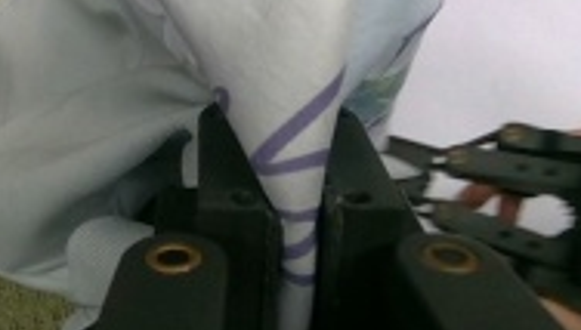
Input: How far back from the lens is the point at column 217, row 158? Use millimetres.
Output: 93 millimetres
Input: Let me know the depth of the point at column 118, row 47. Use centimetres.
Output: 15.3 centimetres
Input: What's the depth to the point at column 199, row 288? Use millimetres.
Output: 69 millimetres
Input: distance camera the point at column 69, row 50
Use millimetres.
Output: 157 millimetres
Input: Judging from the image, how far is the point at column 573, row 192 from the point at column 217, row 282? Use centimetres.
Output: 22.6 centimetres
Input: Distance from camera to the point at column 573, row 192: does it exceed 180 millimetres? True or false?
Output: True
